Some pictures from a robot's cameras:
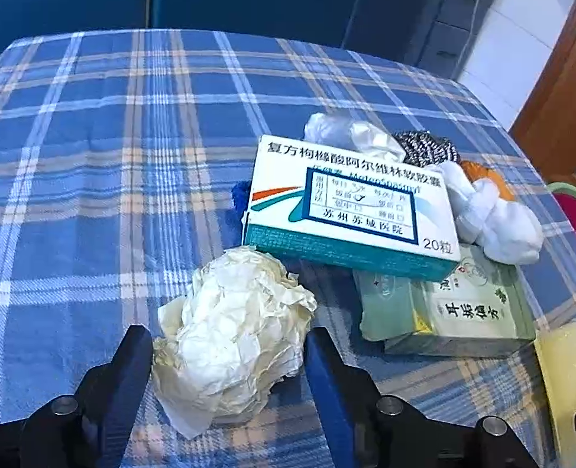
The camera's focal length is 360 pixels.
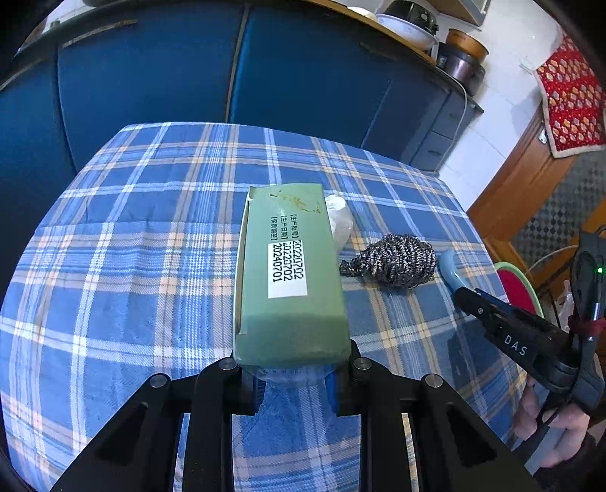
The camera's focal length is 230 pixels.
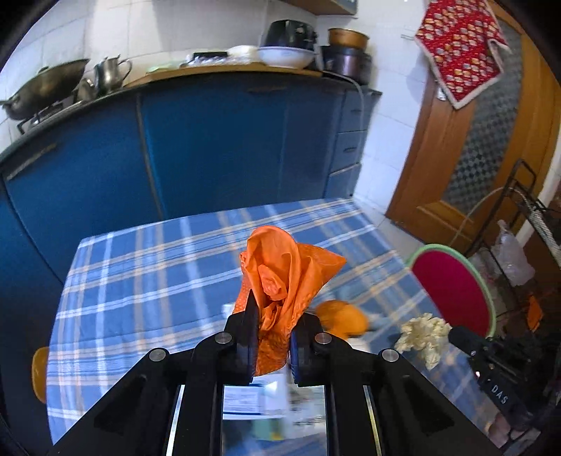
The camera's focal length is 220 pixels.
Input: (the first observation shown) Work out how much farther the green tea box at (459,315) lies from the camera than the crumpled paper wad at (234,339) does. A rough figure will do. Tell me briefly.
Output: Around 0.05 m deeper.
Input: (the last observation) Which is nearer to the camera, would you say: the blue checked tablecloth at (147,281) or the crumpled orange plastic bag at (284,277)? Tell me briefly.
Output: The crumpled orange plastic bag is the nearer one.
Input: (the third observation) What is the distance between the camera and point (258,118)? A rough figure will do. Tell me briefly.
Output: Somewhere near 0.59 m.
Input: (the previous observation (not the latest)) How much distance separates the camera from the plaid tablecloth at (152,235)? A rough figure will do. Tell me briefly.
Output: About 0.16 m from the camera.
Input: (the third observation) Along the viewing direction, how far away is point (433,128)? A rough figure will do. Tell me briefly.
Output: Close to 0.80 m.
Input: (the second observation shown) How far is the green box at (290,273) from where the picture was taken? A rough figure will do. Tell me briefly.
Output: About 0.08 m from the camera.
